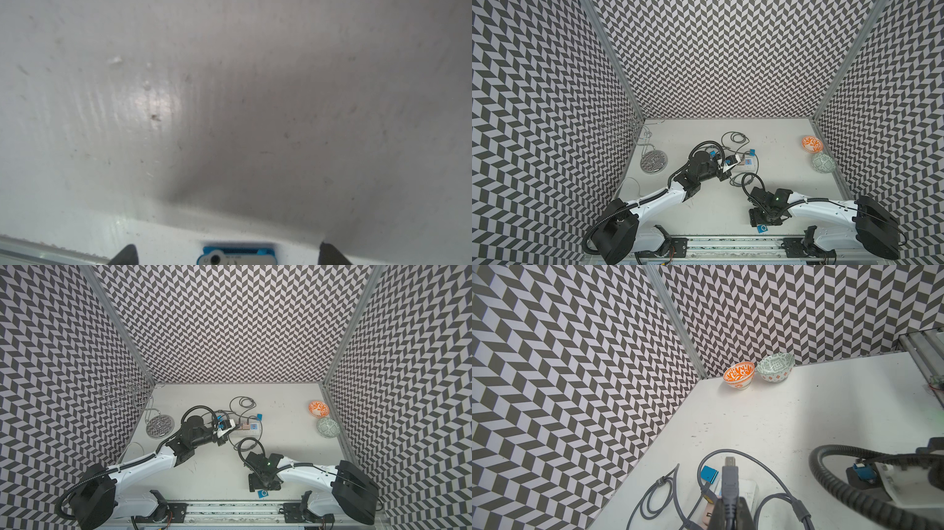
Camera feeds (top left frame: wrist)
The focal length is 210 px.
Prompt: Along the tool's pointing axis, how far past the tip is the metal rail located at (3, 263)?
Response: Approx. 31 millimetres.

Prompt: how far sideways is the metal rail located at (3, 263) from the tool tip
Response: 159 millimetres left.

Prompt: For alignment with the metal rail located at (3, 263), how much vertical motion in the tool frame does the gripper need?
Response: 55 millimetres down.

